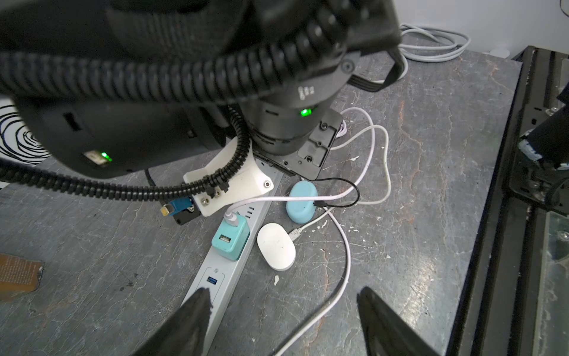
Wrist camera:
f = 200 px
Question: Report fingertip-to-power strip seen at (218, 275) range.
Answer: Approx. 173 millimetres.

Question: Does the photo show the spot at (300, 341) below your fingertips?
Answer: Yes.

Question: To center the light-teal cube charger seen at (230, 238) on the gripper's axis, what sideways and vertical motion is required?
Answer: Left 57 millimetres, down 61 millimetres.

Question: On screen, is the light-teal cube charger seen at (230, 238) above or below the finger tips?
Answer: Above.

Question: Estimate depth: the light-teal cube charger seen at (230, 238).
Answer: Approx. 215 millimetres.

